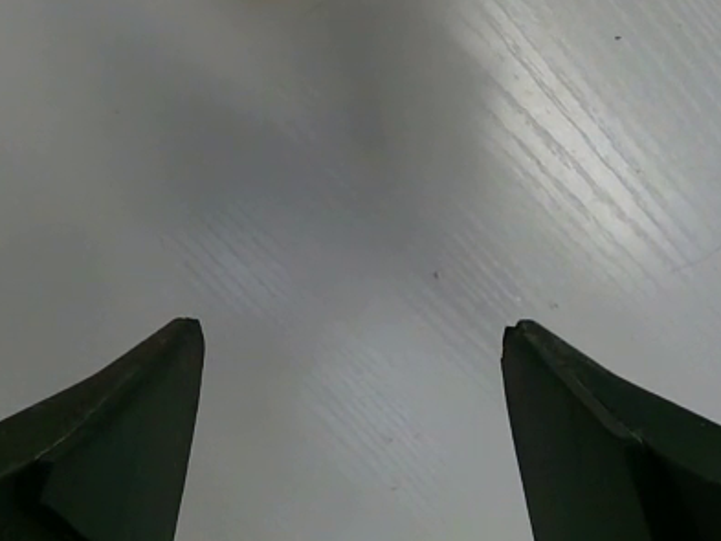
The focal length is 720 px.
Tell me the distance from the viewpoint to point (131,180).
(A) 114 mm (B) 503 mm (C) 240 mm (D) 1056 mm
(C)
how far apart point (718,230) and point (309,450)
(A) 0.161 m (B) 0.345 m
(A)
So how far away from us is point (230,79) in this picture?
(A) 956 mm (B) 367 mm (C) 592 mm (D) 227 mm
(D)
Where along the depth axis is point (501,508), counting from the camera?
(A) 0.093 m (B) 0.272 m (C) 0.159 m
(B)
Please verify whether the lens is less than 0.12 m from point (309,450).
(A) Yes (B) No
(B)
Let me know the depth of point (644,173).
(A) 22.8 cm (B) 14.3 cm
(A)
